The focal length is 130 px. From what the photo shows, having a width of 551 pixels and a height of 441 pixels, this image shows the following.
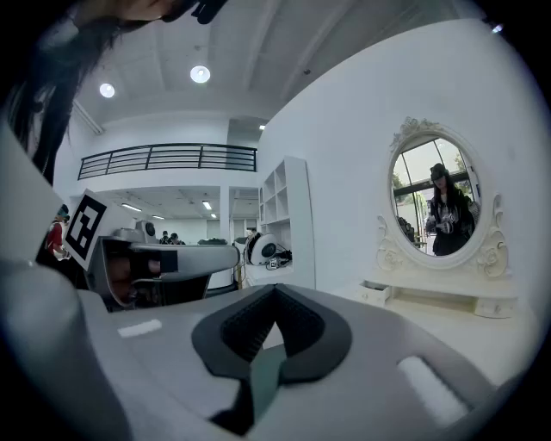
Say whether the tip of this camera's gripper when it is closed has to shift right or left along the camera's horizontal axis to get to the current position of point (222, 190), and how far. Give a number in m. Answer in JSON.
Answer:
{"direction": "left", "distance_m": 1.281}

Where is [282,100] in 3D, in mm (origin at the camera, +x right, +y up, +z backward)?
(249, 4161, -3592)

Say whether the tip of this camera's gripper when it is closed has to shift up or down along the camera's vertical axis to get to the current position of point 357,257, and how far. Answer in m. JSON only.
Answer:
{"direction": "down", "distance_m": 0.212}

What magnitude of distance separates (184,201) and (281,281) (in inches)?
167.46

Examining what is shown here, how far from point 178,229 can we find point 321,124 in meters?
6.797

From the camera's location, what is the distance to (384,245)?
1.860ft

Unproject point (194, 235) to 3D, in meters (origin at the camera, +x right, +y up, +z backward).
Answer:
(-3.904, -0.785, -5.591)

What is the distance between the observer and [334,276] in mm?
965

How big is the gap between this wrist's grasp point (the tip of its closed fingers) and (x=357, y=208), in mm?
891

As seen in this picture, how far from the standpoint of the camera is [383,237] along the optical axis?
1.881 ft

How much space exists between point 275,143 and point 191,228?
18.419ft

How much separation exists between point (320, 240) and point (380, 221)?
0.612m

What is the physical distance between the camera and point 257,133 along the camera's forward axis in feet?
13.577

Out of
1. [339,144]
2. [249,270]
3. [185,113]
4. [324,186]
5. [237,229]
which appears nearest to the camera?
[339,144]

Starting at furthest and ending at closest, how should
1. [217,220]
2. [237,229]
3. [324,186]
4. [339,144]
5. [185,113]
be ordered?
1. [237,229]
2. [217,220]
3. [185,113]
4. [324,186]
5. [339,144]

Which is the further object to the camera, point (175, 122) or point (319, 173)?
point (175, 122)

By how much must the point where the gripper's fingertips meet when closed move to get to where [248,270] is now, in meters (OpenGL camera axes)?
(-0.276, -0.475, -1.172)

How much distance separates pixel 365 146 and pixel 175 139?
4524mm

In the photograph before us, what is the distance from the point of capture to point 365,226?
2.402 ft

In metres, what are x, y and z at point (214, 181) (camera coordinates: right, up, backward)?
(-1.484, 0.925, -2.926)

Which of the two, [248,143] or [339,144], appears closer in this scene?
[339,144]

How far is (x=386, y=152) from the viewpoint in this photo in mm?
555

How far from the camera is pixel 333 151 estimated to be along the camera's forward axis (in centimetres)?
95.8

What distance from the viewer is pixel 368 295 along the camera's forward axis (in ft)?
1.516

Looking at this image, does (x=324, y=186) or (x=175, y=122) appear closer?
(x=324, y=186)

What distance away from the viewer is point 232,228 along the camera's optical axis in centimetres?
674.0

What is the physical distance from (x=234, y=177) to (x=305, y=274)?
286.6 cm
